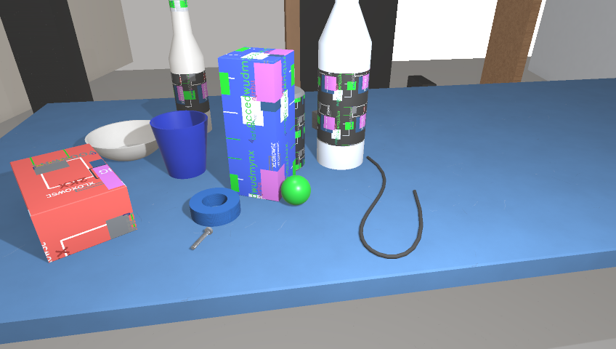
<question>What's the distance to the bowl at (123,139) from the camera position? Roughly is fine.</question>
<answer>about 685mm</answer>
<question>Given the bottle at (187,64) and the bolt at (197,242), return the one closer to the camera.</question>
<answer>the bolt</answer>
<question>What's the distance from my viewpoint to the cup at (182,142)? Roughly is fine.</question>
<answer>about 548mm</answer>
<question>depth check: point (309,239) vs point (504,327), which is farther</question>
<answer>point (504,327)</answer>
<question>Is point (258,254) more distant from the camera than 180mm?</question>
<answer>yes</answer>
